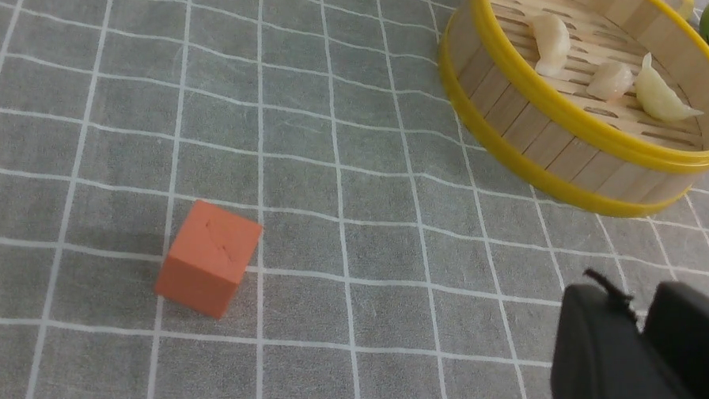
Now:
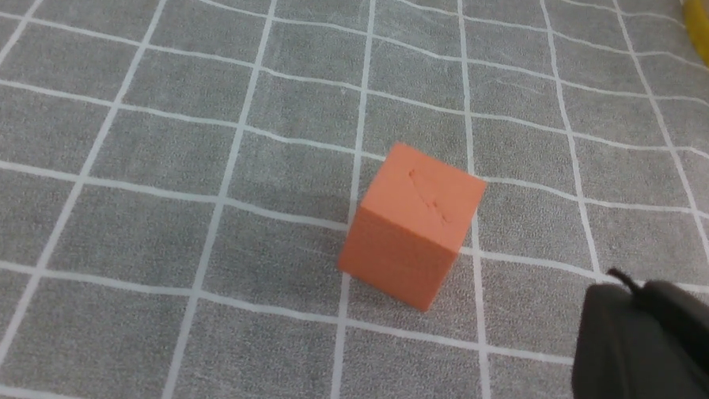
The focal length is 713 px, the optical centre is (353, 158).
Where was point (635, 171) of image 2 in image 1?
[383, 194]
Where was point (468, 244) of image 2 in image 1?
[255, 263]
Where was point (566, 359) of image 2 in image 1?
[318, 343]
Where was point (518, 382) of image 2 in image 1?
[283, 363]
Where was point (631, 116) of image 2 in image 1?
[385, 148]
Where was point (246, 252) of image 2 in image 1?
[83, 285]
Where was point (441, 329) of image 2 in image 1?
[231, 331]
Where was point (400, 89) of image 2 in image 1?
[207, 136]
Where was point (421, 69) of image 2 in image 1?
[224, 116]
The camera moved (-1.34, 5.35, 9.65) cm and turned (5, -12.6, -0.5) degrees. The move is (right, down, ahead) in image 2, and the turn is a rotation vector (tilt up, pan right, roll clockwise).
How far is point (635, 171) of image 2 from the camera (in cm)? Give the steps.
Same point in image 1: (383, 194)
Lens distortion: small
With the camera's turn undone = (383, 194) rotated by (-5, 12.6, 0.5) degrees = (545, 260)
Parallax in x = 545 - 635 = -90 px
Pixels from centre = 545 - 353 = 192 px
Depth = (focal length * move right - pixels from centre * move ahead) / parallax = (713 * (-1.34) - 192 * 9.65) / (-90) = (-955.42 - 1852.8) / (-90) = -2808.22 / (-90) = 31.2 cm
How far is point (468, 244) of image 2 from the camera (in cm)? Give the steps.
Same point in image 1: (255, 263)
Lens distortion: small
With the camera's turn undone = (255, 263) rotated by (-5, 12.6, 0.5) degrees = (411, 327)
Parallax in y = 327 - 244 = 83 px
Pixels from centre = 327 - 158 = 169 px
Depth = (focal length * move down - pixels from centre * move ahead) / parallax = (713 * 5.35 - 169 * 9.65) / 83 = (3814.55 - 1630.85) / 83 = 2183.7 / 83 = 26.3 cm
